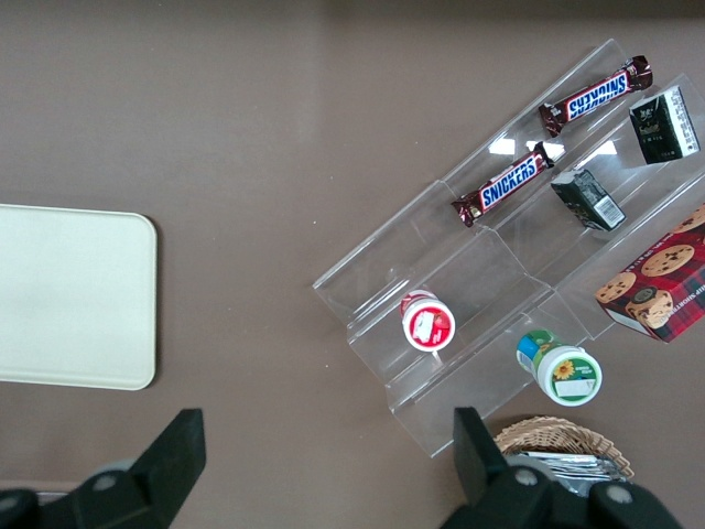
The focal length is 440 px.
From the point at <533, 237>, how far is the point at <125, 262> (cm)? Answer in JSON.
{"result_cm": 56.8}
From the point at <628, 191>, how far is the point at <272, 262> (cm)? Answer in JSON.
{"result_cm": 48.4}
From the point at <473, 445>, how far is the point at <160, 83> (cm)? Answer in JSON.
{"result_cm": 63.1}
what is distance of the point at <495, 222> to the camera
Give it in cm. Answer in JSON.
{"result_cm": 58.3}
Let me know the depth of the point at <473, 445>. Give it in cm. Answer in JSON.
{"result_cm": 11.5}
